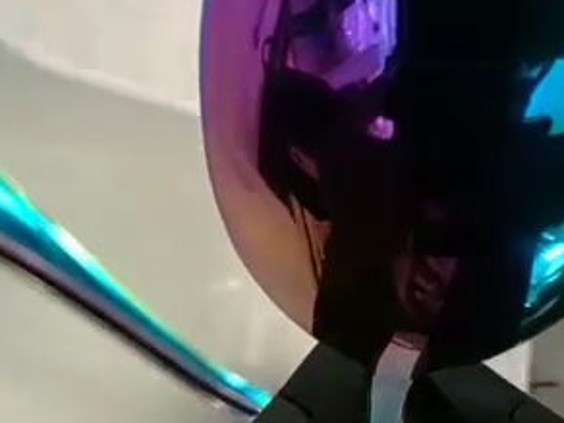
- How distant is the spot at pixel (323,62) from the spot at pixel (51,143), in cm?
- 14 centimeters
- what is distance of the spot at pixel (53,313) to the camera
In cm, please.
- 18 centimeters
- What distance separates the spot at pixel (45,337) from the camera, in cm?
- 18 centimeters
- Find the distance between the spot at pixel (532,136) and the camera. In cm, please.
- 6 centimeters
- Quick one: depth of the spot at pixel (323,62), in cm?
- 7 centimeters
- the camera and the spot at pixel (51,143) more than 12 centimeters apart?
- yep
